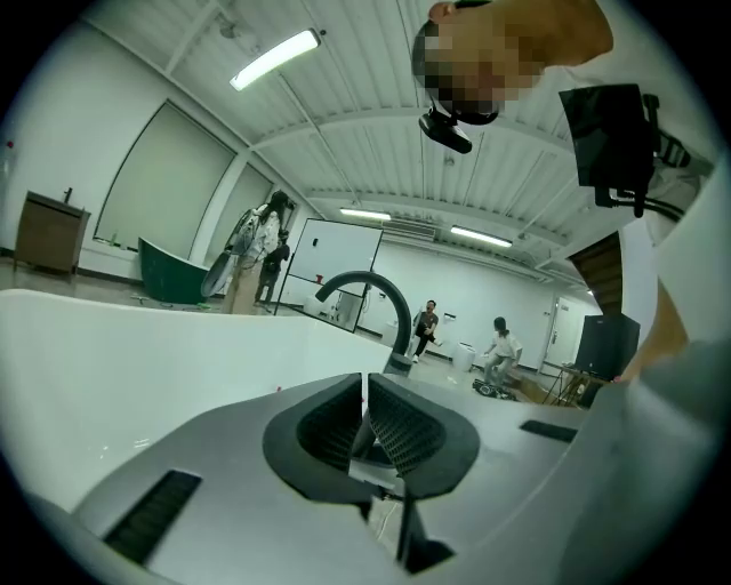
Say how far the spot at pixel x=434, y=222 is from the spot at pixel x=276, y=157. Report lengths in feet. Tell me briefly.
approx 14.2 ft
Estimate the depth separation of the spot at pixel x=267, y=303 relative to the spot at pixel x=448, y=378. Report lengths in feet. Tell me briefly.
Around 1.9 ft deeper.
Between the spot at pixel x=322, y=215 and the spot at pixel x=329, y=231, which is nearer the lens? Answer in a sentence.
The spot at pixel x=329, y=231 is nearer the lens.
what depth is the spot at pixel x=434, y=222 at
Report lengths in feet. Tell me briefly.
Estimated at 14.2 ft.
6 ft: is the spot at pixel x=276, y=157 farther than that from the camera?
Yes.
